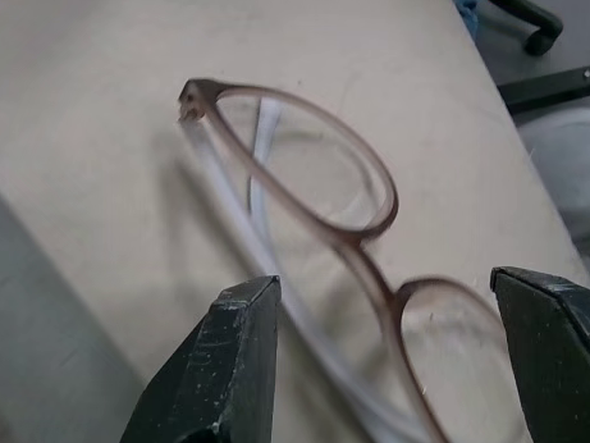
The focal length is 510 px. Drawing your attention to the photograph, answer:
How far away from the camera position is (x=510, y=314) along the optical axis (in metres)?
0.101

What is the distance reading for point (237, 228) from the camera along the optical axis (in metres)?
0.139

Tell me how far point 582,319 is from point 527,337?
17 millimetres

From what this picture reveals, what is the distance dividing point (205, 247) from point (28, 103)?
0.066 meters

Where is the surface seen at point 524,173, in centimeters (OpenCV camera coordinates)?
(7.6, -1.6, 16.0)

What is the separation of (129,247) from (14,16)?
0.083 meters

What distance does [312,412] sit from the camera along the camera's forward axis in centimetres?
12.3

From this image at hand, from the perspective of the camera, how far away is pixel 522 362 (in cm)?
9.1

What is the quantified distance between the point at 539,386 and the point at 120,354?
0.089m

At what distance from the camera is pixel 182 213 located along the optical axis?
13.9 centimetres

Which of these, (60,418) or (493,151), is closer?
(60,418)

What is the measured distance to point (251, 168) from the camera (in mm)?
144

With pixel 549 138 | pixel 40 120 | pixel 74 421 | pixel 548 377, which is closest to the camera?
pixel 548 377

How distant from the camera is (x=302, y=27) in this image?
171 mm

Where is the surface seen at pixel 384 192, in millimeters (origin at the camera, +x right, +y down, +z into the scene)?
(27, -9, 150)

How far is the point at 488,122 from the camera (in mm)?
166

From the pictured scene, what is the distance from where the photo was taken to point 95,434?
108 millimetres

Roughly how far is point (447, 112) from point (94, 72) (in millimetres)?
111

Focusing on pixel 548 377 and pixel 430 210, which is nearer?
pixel 548 377

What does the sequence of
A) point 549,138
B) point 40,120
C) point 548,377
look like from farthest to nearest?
point 549,138, point 40,120, point 548,377

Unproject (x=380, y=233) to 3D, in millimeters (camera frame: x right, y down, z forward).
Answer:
(25, 4, 144)
